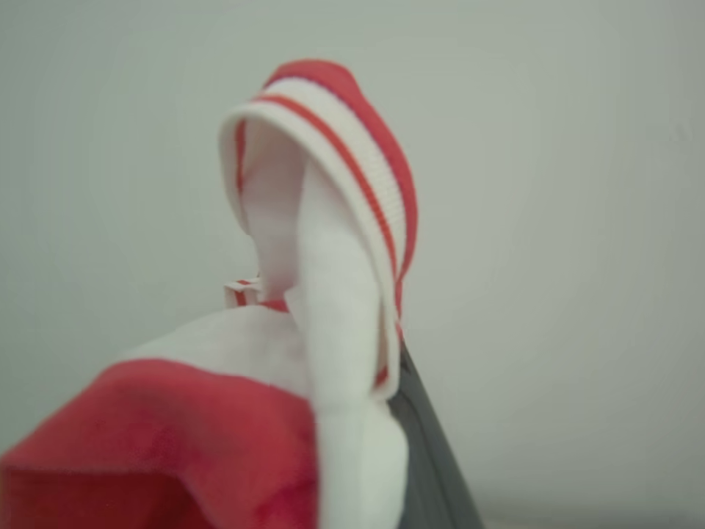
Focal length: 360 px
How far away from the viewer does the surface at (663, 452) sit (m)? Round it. Looks like 0.44 meters.
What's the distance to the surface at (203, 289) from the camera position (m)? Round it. 0.39 meters.
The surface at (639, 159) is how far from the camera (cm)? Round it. Somewhere near 35 centimeters.
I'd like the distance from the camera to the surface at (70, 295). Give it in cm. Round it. The depth is 39 centimeters.
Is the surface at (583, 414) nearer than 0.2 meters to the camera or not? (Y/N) N.
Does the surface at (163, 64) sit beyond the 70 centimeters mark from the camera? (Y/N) N.
